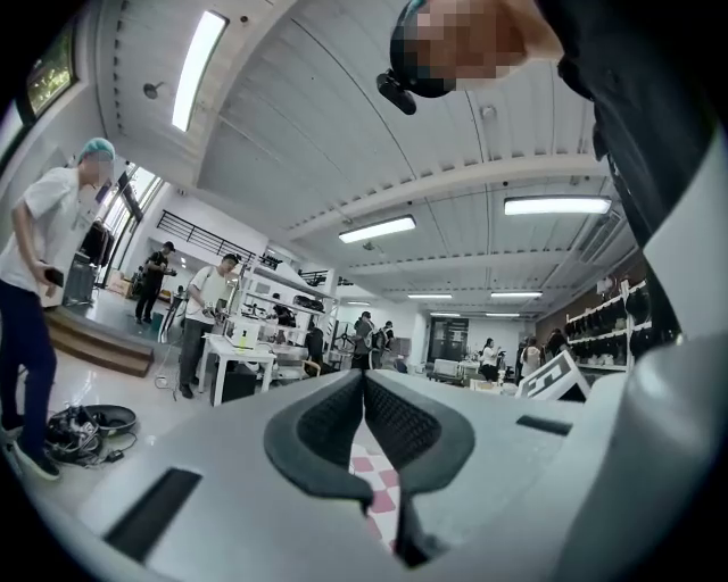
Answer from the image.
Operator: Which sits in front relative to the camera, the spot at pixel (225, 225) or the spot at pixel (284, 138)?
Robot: Of the spot at pixel (225, 225) and the spot at pixel (284, 138), the lower depth value goes to the spot at pixel (284, 138).
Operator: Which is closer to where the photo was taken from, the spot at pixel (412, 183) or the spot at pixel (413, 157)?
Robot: For the spot at pixel (412, 183) versus the spot at pixel (413, 157), closer to the camera is the spot at pixel (413, 157).
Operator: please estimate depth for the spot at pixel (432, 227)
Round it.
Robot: The scene depth at the spot at pixel (432, 227) is 244 cm.
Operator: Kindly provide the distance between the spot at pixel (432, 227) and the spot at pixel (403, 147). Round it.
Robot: distance from the spot at pixel (432, 227) to the spot at pixel (403, 147) is roughly 137 cm
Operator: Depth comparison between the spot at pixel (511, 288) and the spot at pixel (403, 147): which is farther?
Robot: Of the spot at pixel (511, 288) and the spot at pixel (403, 147), the one with the larger depth is the spot at pixel (511, 288).
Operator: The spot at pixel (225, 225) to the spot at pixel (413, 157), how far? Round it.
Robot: The straight-line distance between the spot at pixel (225, 225) and the spot at pixel (413, 157) is 830 cm.
